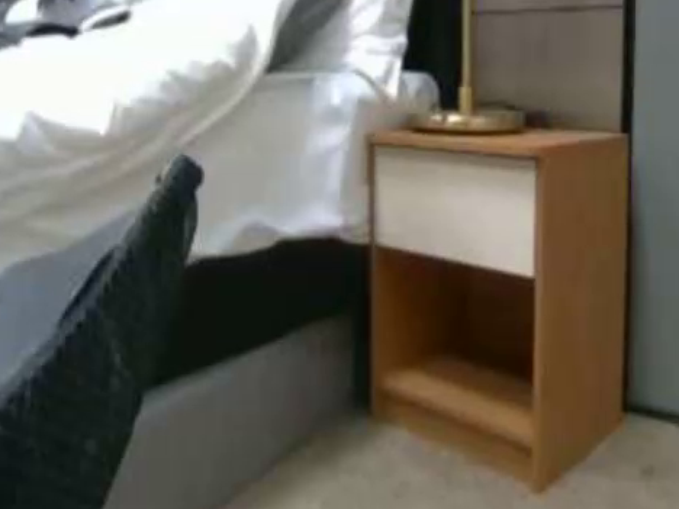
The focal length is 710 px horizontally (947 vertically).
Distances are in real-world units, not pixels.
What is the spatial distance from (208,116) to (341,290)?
416mm

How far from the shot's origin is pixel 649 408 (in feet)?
4.303

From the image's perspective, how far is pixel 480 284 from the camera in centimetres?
150.7

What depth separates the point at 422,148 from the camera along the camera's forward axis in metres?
1.199

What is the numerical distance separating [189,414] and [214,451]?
83 millimetres

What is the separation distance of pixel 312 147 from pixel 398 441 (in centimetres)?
43.0

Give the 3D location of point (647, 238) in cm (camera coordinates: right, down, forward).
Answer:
(57.9, -2.1, 126.9)

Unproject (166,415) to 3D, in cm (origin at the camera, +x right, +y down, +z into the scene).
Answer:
(-23.3, 16.6, 103.2)

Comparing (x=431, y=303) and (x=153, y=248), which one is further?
(x=431, y=303)

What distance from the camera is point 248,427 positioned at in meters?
1.183

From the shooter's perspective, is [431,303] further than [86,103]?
Yes

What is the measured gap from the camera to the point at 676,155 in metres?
1.215

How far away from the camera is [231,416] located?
1148mm

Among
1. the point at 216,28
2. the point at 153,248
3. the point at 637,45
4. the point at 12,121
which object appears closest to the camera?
the point at 153,248

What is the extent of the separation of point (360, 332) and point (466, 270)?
0.861 feet

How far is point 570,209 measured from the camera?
1101mm

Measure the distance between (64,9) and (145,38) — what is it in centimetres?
33.3

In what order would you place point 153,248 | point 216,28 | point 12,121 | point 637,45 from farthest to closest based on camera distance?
point 637,45, point 216,28, point 12,121, point 153,248

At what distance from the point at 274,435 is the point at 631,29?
84.4 centimetres

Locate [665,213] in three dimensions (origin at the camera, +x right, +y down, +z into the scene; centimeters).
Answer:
(60.2, -5.5, 124.3)

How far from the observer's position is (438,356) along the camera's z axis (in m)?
1.457

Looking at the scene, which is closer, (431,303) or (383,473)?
(383,473)

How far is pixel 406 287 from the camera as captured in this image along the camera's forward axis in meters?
1.401
